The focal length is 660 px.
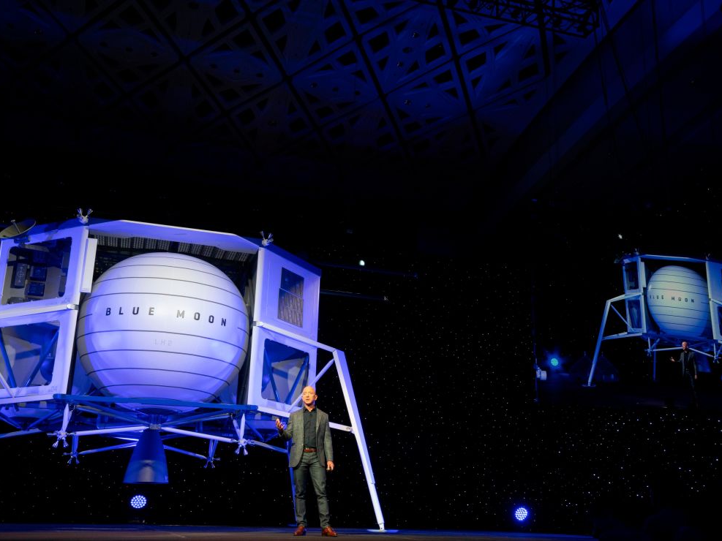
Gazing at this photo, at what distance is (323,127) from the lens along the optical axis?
1142 cm

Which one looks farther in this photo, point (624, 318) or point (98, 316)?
point (624, 318)

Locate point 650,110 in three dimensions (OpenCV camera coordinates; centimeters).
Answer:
(422, -234, 951)

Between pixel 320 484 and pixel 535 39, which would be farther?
pixel 535 39

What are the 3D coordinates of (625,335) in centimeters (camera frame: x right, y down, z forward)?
(376, 92, 930)

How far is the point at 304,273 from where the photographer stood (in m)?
8.63

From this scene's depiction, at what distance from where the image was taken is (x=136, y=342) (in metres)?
6.27

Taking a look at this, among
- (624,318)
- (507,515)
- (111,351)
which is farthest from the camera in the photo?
(507,515)

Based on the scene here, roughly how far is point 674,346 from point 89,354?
27.9 ft

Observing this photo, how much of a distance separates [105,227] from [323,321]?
628 cm

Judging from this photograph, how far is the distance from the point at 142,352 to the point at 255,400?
1.39 metres

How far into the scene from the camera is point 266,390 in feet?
26.0

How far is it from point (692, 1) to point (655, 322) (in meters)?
4.14

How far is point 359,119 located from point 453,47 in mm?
2170

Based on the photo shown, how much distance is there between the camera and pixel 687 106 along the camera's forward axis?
9.21 metres

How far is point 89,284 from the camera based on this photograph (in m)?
7.06

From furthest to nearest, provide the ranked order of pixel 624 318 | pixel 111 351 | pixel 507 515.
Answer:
1. pixel 507 515
2. pixel 624 318
3. pixel 111 351

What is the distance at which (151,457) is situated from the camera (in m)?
7.34

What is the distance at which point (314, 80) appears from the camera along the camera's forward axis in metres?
10.4

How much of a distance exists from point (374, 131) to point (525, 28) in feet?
10.5

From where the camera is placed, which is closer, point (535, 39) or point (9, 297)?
point (9, 297)

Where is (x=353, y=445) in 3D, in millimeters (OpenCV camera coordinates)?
(-140, 3352, 12623)

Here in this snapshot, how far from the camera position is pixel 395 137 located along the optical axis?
38.1 ft
